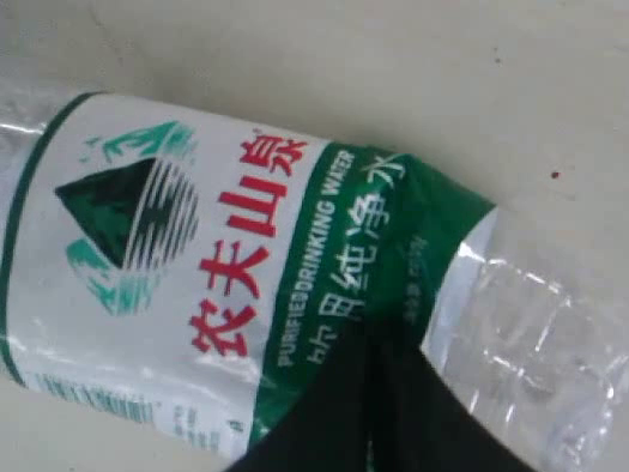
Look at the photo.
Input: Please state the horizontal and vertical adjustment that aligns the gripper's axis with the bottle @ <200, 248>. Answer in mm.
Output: left 36, up 22
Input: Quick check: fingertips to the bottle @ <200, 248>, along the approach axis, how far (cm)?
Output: 0.7
